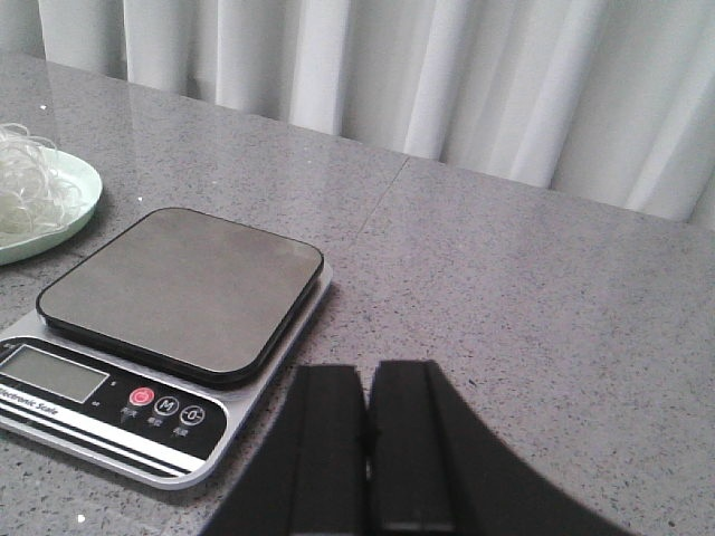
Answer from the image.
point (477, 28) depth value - 0.621 m
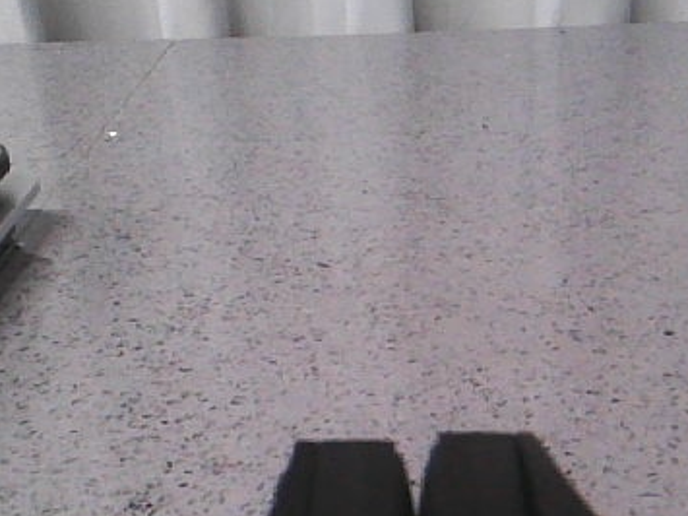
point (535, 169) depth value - 0.436 m
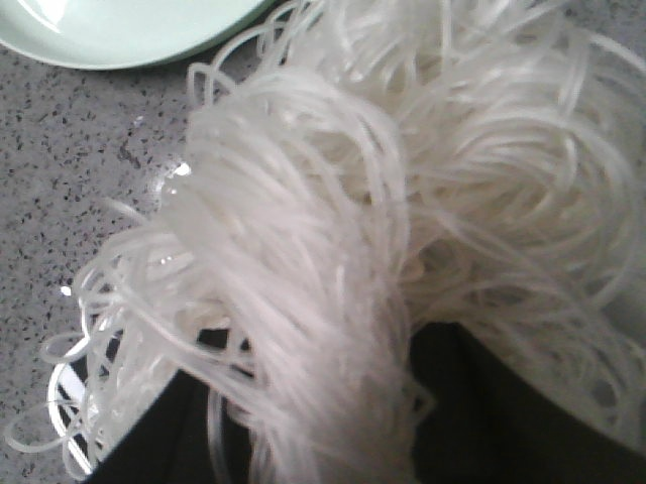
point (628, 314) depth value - 0.155 m
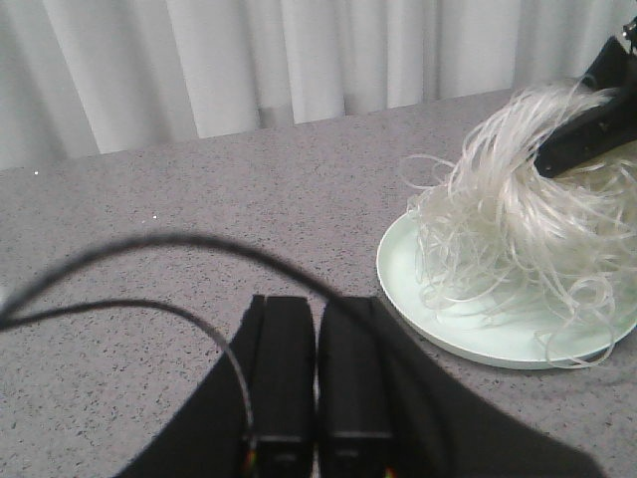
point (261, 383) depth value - 0.083 m
